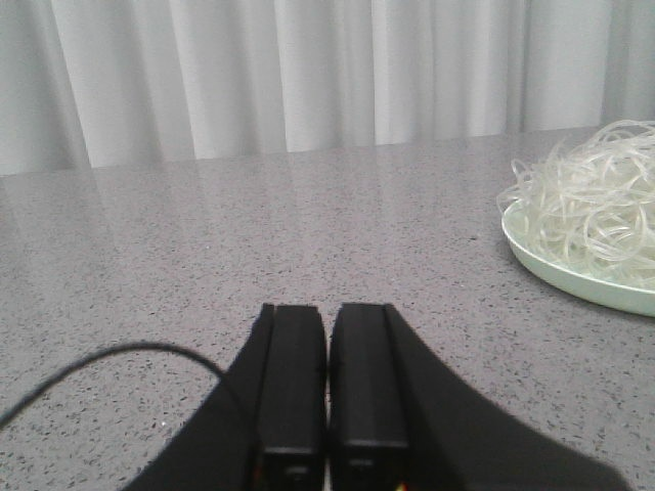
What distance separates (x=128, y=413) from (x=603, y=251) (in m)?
0.261

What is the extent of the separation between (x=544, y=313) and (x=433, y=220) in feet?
0.518

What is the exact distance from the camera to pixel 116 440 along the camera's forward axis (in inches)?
8.79

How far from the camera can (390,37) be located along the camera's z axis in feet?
2.166

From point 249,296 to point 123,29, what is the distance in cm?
49.4

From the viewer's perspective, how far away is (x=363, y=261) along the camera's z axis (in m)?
0.366

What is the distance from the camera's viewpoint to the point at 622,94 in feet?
2.304

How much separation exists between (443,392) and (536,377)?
0.183 m

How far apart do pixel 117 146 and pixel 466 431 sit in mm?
737

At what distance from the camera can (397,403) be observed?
8.4cm

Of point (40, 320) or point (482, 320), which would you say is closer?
point (482, 320)

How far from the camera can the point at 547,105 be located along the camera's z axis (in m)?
0.711

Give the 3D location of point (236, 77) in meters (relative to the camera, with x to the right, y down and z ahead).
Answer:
(-0.126, -0.201, 0.695)

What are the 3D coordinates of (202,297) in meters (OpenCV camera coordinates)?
(-0.085, 0.050, 0.339)

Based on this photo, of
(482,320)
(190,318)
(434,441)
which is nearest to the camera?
(434,441)

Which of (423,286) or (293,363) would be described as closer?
(293,363)

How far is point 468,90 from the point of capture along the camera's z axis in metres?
0.705

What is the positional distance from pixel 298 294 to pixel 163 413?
0.118m

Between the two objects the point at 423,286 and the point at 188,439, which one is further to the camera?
the point at 423,286

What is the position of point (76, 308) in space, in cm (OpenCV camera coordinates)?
(-17.0, 5.8, 34.1)

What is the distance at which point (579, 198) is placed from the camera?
0.296m

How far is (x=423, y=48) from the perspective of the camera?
679mm

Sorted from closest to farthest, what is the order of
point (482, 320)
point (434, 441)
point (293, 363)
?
point (434, 441)
point (293, 363)
point (482, 320)
